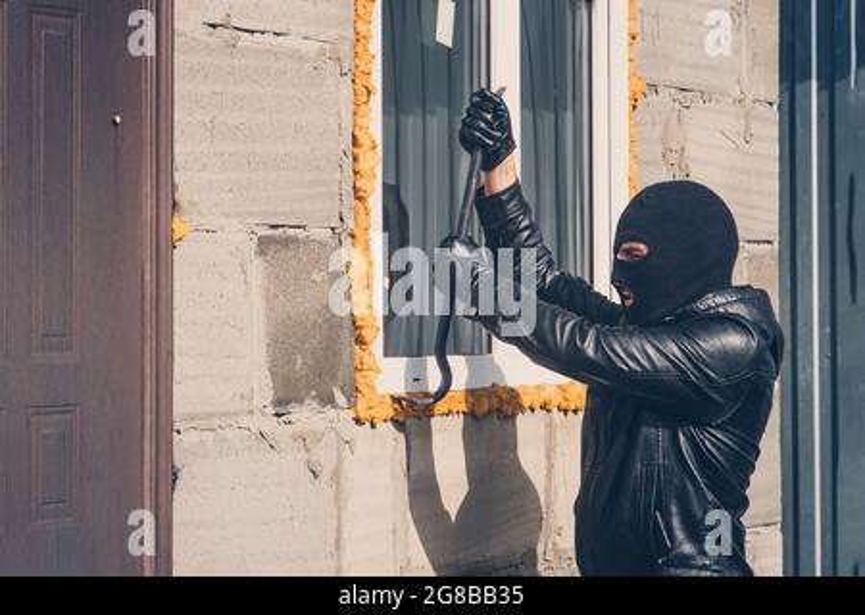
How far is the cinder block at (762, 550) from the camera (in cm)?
760.5
